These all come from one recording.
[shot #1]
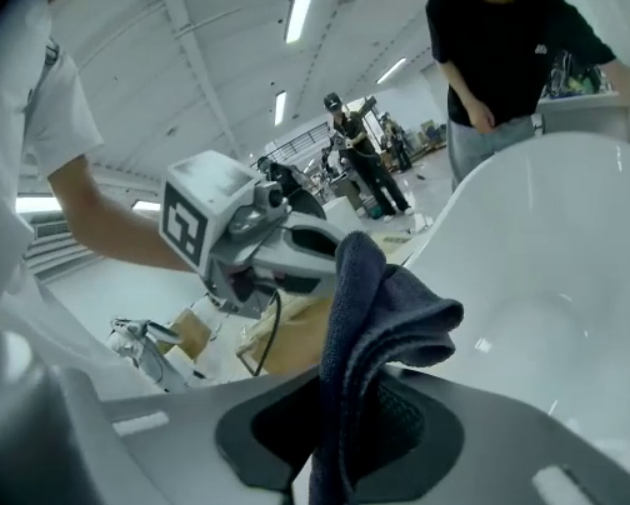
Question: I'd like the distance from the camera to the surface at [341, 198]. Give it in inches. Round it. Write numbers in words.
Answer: one hundred two inches

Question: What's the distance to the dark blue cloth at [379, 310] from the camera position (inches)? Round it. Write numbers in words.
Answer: three inches

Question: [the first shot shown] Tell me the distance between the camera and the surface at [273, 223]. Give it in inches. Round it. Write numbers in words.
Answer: seven inches

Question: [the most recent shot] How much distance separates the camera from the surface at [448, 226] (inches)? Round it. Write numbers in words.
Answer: twenty-one inches

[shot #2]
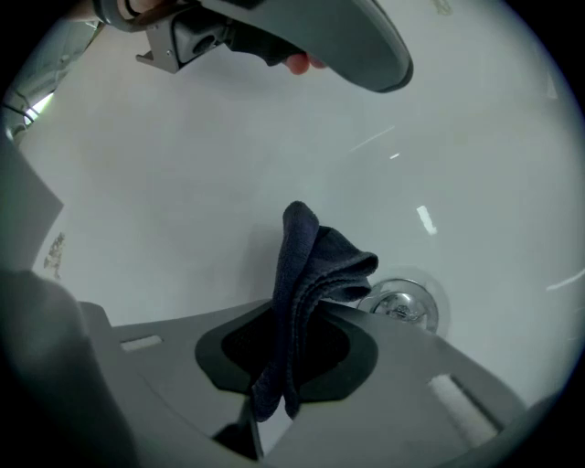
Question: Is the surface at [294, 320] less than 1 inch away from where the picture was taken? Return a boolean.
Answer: false

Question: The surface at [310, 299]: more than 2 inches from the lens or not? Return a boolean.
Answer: true

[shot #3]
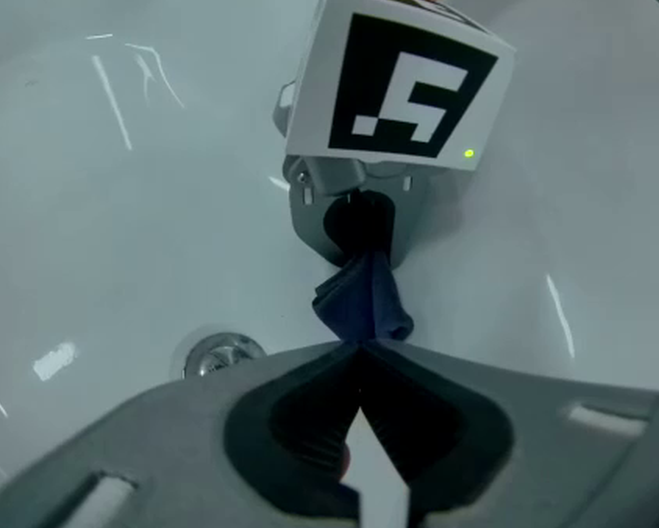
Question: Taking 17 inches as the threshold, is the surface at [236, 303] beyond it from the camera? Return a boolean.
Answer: false

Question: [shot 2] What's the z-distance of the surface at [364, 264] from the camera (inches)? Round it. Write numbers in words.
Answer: four inches

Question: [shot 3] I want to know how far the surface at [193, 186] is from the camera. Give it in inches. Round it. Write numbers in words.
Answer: eight inches

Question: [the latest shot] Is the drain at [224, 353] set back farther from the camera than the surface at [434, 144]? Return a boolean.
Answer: true

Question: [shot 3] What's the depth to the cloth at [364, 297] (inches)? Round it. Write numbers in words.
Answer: seven inches

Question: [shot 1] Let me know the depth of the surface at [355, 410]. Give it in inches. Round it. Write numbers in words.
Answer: three inches

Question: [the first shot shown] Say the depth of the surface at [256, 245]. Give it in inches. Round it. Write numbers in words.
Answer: six inches

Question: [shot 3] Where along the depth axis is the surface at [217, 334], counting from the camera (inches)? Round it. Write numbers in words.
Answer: eight inches

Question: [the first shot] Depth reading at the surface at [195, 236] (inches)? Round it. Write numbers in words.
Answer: six inches

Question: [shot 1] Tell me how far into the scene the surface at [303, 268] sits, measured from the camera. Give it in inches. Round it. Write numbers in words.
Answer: six inches

